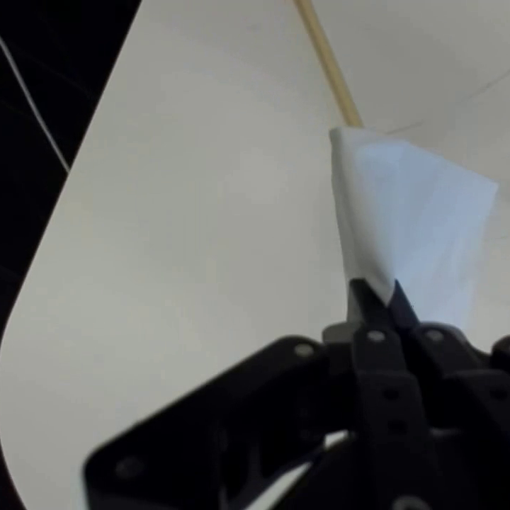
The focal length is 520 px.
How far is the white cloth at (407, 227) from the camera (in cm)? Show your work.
Real size ~ 5.1 cm
Edges: (336, 210), (480, 246)
Size in the image = sqrt((480 - 336)**2 + (246 - 210)**2) = 148 px
Distance = focal length * real size / size in the image = 520 * 5.1 / 148 = 17.9 cm
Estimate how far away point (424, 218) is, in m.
0.17
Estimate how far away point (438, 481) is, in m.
0.07
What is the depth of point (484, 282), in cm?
30.0
